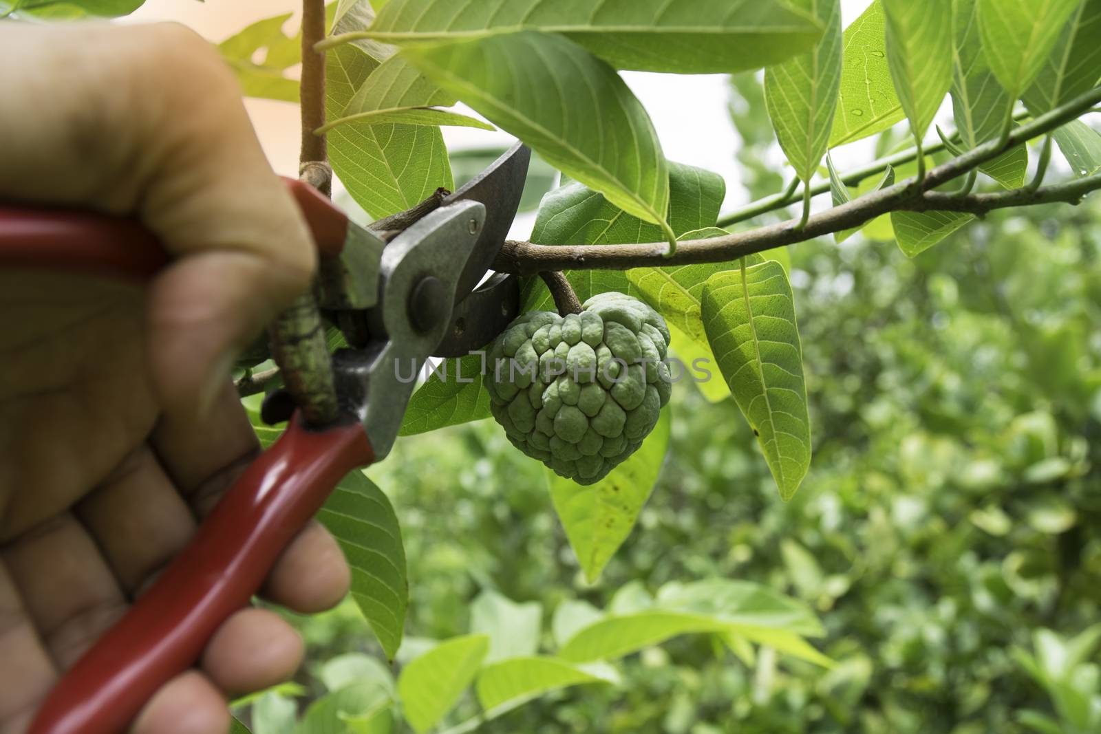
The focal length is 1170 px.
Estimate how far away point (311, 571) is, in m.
0.35
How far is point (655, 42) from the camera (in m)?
0.37
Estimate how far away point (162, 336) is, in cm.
29.8
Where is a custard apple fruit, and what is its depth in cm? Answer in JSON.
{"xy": [581, 383], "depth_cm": 44.6}
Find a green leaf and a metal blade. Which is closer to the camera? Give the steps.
Green leaf: at (559, 112), depth ~ 37.1 cm
Metal blade: at (497, 210), depth ~ 44.3 cm
Depths: 37.1 < 44.3
Answer: green leaf
